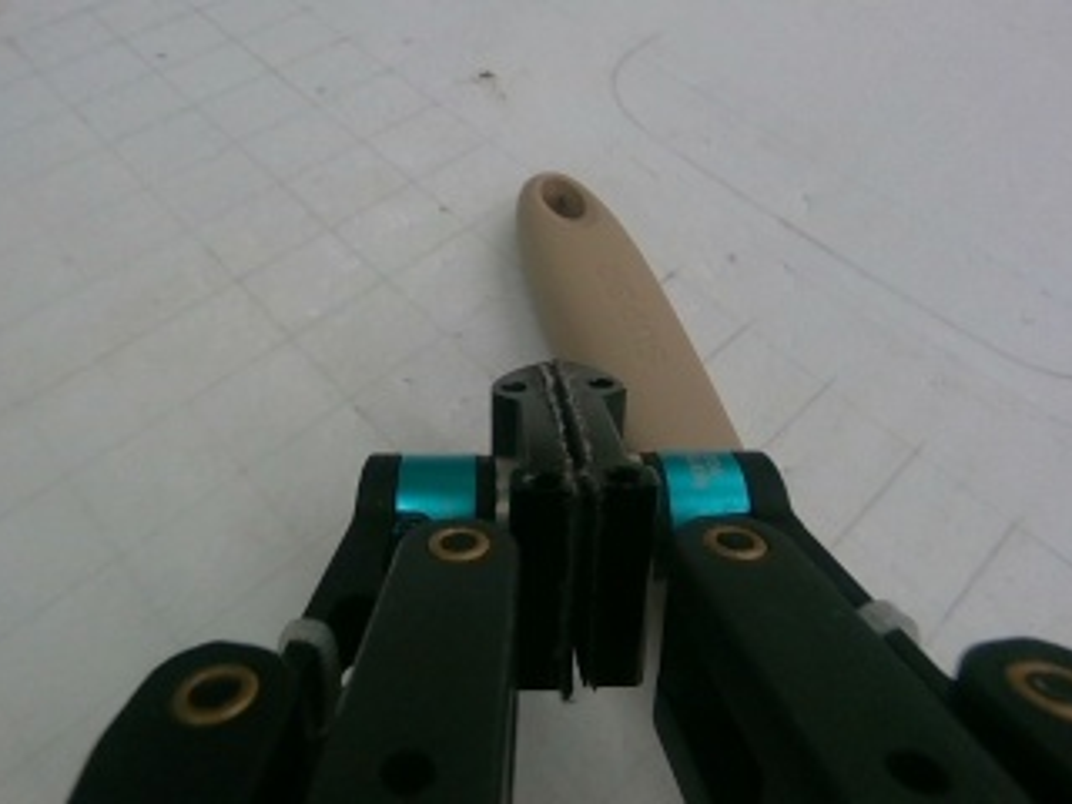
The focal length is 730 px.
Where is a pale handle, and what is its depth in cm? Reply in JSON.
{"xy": [611, 323], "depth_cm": 11.7}
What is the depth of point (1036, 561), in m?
0.12
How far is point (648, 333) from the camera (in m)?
0.12
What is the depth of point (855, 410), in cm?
13.9
